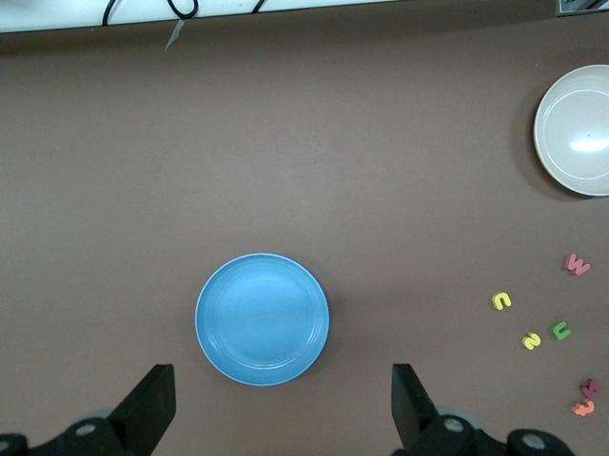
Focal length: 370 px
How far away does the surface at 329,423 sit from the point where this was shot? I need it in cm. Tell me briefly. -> The distance from the camera to the surface at 329,423 is 57.0 centimetres.
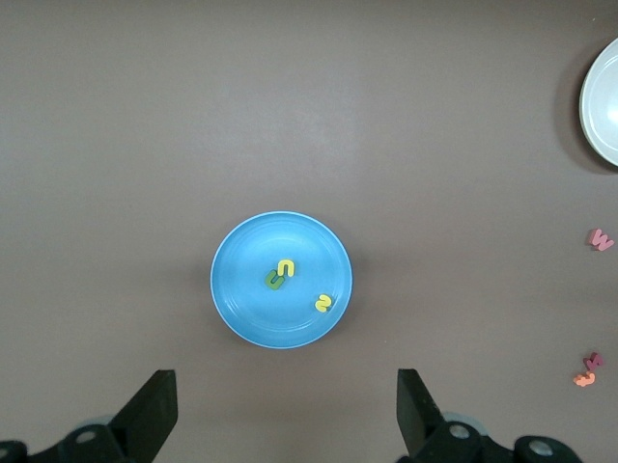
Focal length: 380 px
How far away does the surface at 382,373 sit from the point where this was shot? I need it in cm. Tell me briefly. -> The distance from the camera to the surface at 382,373 is 57.7 centimetres.
